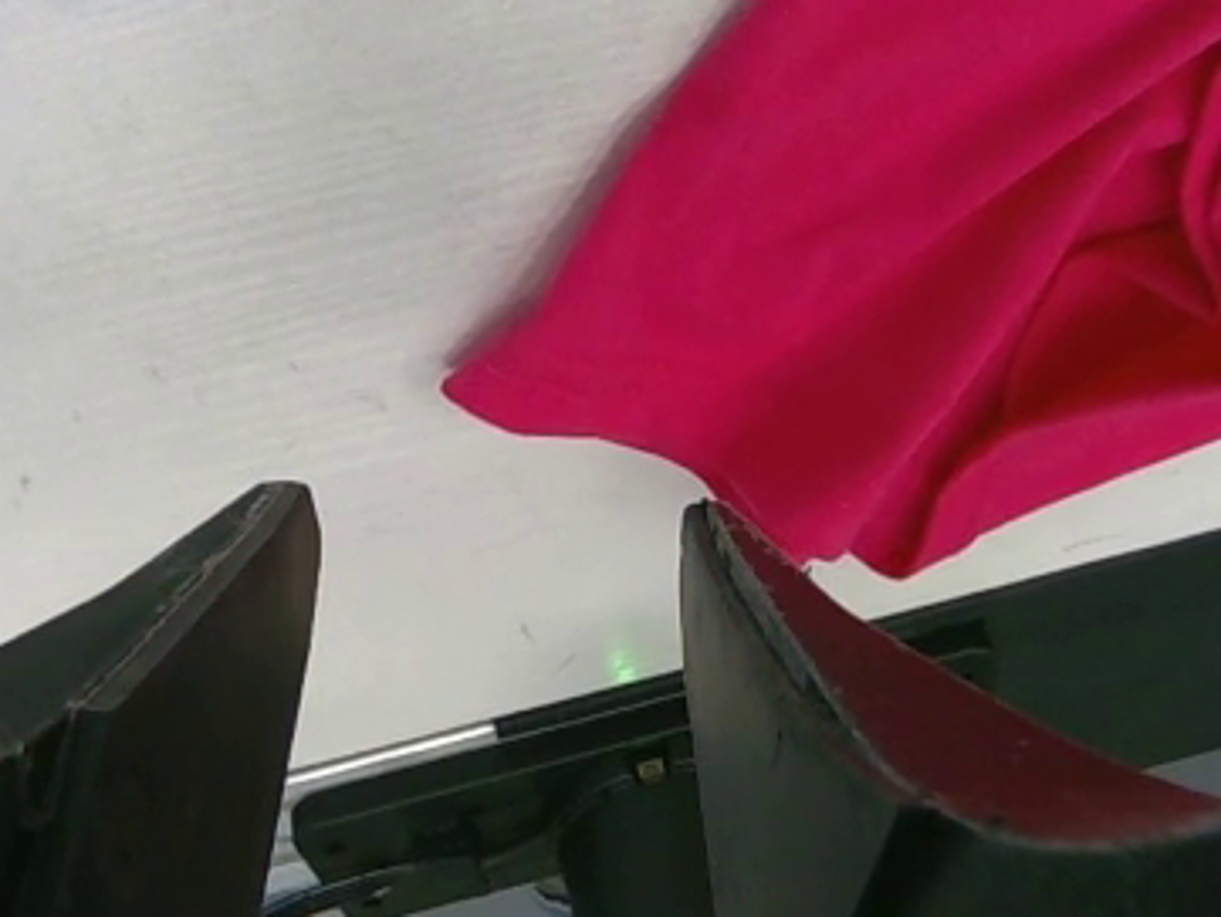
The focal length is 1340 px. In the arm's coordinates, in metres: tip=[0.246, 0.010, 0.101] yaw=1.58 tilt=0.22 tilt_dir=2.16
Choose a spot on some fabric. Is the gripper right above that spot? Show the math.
Fabric: pixel (1178, 96)
Spot straight below the gripper: (410, 99)
Offset right in the image ≈ 0.134 m
Offset up in the image ≈ -0.010 m
Image right, in the arm's axes = (cos(yaw), sin(yaw)) = (cos(1.58), sin(1.58)) = (-0.009, 1.000)
Image up, in the arm's axes = (-sin(yaw), cos(yaw)) = (-1.000, -0.009)
Move = offset right * image right + offset up * image up = 0.134 * (-0.009, 1.000) + (-0.010) * (-1.000, -0.009) = (0.009, 0.134) m
New position = tip + move = (0.246, 0.010) + (0.009, 0.134) = (0.255, 0.144) m
Length of the move = sqrt(0.009^2 + 0.134^2) = 0.134 m
Lined up (within 0.02 m)? 0.134 >= 0.02, so no
